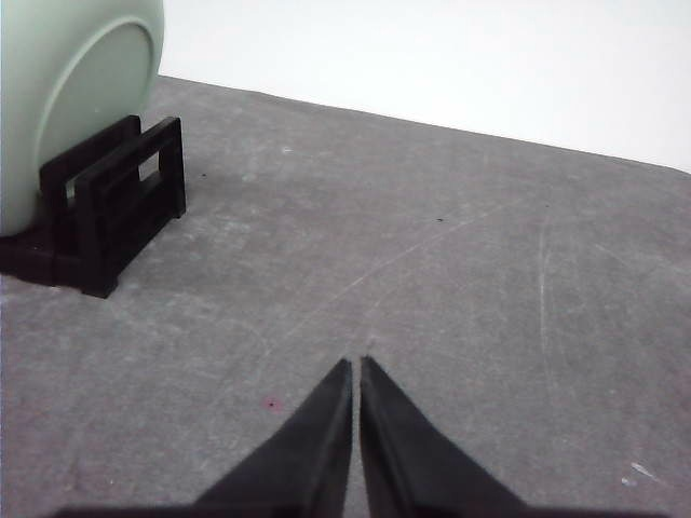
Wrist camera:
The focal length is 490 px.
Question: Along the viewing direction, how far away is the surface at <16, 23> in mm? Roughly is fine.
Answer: The distance from the camera to the surface at <16, 23> is 214mm.

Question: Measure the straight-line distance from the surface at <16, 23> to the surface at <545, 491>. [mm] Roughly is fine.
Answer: The Euclidean distance from the surface at <16, 23> to the surface at <545, 491> measures 325mm.

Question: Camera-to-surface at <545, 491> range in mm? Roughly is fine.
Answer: The photo places the surface at <545, 491> at a depth of 236mm.

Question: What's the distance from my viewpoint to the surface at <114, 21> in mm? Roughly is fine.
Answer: The depth of the surface at <114, 21> is 266mm.

